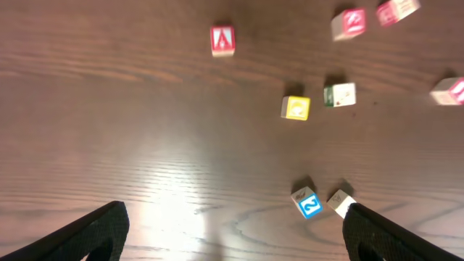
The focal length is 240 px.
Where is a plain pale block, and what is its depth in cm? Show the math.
Location: (341, 200)
Opposite edges: (335, 210), (347, 195)
Span in pixels = √((347 − 335)² + (210 − 195)²) = 19 px
Physical span ≈ 2.9 cm
Depth = focal length × physical span ÷ span in pixels = 240 × 2.9 ÷ 19 = 36.6 cm
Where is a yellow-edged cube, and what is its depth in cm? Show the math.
Location: (295, 104)
Opposite edges: (282, 106), (309, 109)
Span in pixels = √((309 − 282)² + (109 − 106)²) = 27 px
Physical span ≈ 3.6 cm
Depth = focal length × physical span ÷ span in pixels = 240 × 3.6 ÷ 27 = 32.0 cm
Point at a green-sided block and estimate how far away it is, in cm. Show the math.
Location: (338, 93)
Opposite edges: (338, 84), (340, 105)
Span in pixels = √((340 − 338)² + (105 − 84)²) = 21 px
Physical span ≈ 2.9 cm
Depth = focal length × physical span ÷ span in pixels = 240 × 2.9 ÷ 21 = 33.1 cm
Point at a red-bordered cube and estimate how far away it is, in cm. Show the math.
Location: (222, 35)
Opposite edges: (222, 26), (222, 56)
Span in pixels = 56 − 26 = 30 px
Physical span ≈ 3.6 cm
Depth = focal length × physical span ÷ span in pixels = 240 × 3.6 ÷ 30 = 28.8 cm
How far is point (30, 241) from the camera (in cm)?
34.0
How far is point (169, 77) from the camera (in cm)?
32.9
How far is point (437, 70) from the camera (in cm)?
36.2
